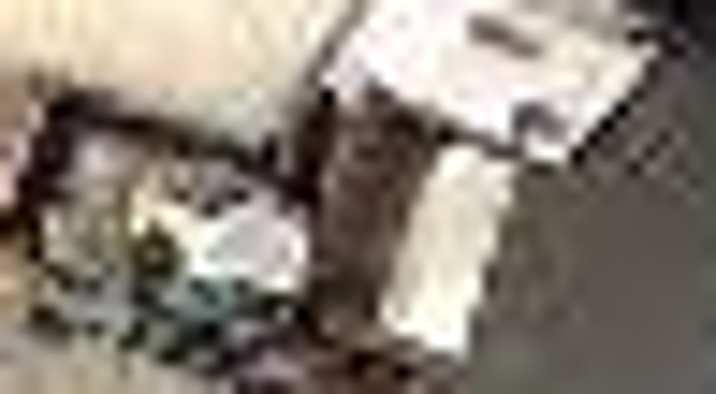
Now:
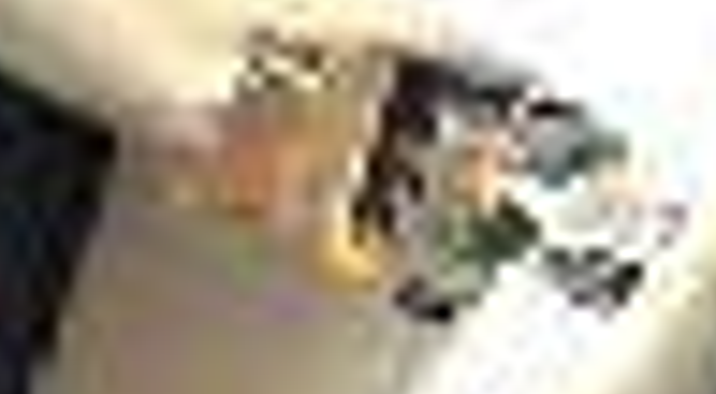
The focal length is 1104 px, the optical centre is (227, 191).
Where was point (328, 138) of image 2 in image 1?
out of view
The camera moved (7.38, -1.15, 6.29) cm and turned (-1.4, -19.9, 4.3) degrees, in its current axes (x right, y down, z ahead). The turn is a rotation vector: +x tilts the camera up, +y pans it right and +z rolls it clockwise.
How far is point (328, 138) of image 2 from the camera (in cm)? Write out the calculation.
Match in image 1: out of view, so can't triangulate
Depth ≈ 258.7 cm
